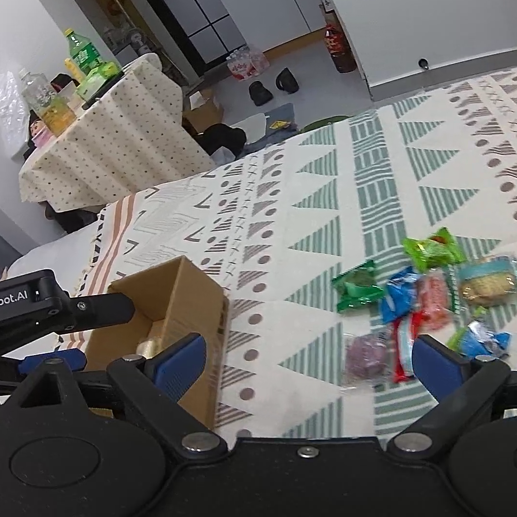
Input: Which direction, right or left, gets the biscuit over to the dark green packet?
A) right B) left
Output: B)
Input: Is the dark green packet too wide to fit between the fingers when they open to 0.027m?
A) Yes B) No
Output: A)
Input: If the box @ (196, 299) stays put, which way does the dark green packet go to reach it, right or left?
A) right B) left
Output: B)
